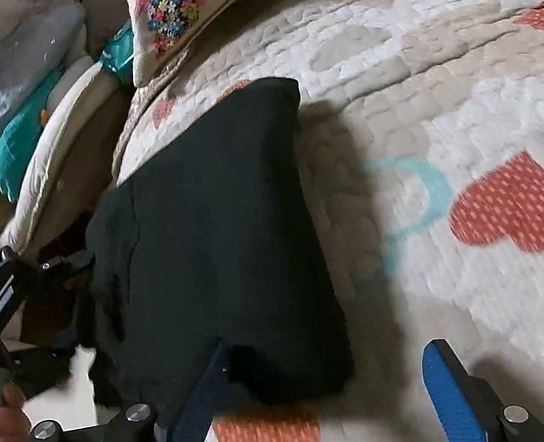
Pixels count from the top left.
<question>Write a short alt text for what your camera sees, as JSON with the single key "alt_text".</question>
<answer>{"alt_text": "Folded black cloth lying on a pale quilt with red hearts, with gripper fingers at the bottom edge"}</answer>
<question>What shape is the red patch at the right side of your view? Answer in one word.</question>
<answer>Heart</answer>
<question>How much distance separates the camera from the black pants at <217, 230>? Answer in a sentence.</question>
<answer>It's 6.2 inches away.</answer>
<question>dist the black pants at <217, 230> to the surface at <137, 123>? Tell me briefly.</question>
<answer>Roughly 14.6 inches in a straight line.</answer>
<question>Does the surface at <132, 283> appear deeper in the image than the surface at <137, 123>? Write 1 for yes and 0 for no.</question>
<answer>0</answer>
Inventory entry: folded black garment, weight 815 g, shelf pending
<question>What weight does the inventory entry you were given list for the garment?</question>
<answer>The entry lists a weight of 815 g.</answer>
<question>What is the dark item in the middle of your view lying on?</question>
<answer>On a pale quilt</answer>
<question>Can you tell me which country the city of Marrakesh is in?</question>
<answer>Morocco</answer>
